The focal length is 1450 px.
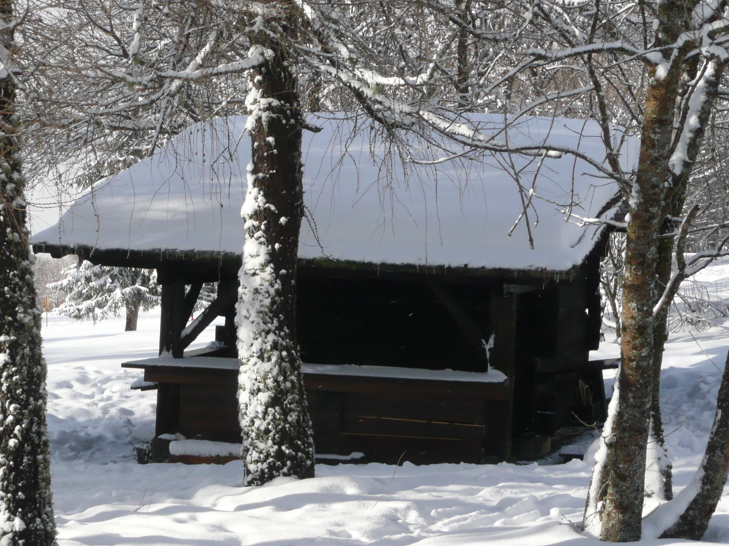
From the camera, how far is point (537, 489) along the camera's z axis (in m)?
12.2

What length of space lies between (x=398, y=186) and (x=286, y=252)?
4.77m

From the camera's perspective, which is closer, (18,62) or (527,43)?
(18,62)

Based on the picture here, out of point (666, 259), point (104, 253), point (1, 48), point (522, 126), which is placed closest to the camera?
point (1, 48)

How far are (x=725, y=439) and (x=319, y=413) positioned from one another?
883 centimetres

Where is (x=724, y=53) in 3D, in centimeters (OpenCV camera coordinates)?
(169, -103, 684)

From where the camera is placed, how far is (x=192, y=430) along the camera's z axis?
16809 mm

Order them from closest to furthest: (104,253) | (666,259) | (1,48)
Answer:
(1,48) < (666,259) < (104,253)

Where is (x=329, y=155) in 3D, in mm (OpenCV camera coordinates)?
(-417, -1406, 17415)

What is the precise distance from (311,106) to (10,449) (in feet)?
18.9

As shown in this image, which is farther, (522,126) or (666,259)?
(522,126)

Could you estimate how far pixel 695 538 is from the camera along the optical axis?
802 cm

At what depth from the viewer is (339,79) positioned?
10074mm

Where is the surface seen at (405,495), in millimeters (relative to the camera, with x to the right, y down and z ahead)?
(319, 1720, 11251)

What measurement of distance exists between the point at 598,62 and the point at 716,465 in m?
2.79

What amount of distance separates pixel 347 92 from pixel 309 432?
2.72 m

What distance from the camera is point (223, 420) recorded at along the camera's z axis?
657 inches

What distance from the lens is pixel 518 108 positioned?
8619mm

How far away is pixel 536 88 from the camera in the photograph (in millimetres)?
10372

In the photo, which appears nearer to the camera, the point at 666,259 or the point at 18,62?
the point at 18,62

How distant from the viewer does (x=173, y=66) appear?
9826mm

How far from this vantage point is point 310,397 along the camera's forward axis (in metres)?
16.5

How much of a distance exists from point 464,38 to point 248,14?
263cm
